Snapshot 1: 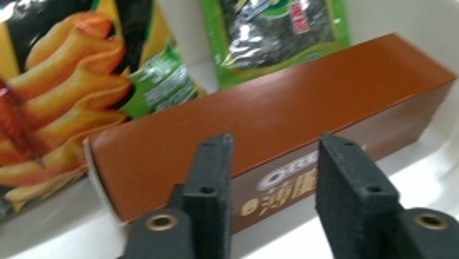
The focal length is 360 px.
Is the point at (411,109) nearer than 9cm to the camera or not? no
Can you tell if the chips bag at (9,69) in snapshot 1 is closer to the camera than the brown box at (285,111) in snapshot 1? yes
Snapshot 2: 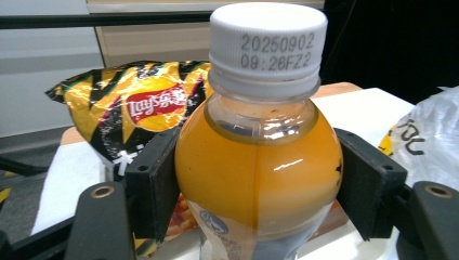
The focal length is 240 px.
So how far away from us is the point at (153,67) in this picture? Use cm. 24.2cm
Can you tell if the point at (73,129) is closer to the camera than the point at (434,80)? yes
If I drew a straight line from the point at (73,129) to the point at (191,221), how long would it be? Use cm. 37.3cm
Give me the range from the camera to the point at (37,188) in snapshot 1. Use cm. 16.4cm
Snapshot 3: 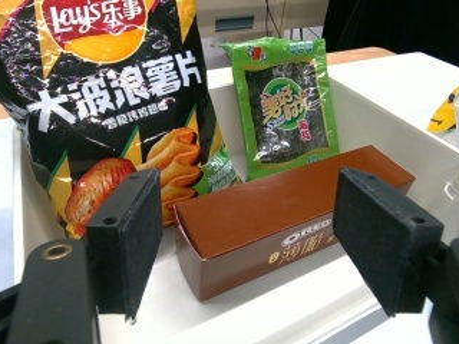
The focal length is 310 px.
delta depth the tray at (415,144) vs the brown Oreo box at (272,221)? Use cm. 5.9cm
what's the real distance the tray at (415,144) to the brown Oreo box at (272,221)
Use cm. 15.0cm
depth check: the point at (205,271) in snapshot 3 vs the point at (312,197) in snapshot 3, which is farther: the point at (312,197) in snapshot 3
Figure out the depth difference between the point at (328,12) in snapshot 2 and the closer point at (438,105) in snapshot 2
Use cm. 101.2cm
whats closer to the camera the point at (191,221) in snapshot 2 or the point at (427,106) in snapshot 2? the point at (191,221) in snapshot 2
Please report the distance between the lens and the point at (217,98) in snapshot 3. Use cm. 29.3cm
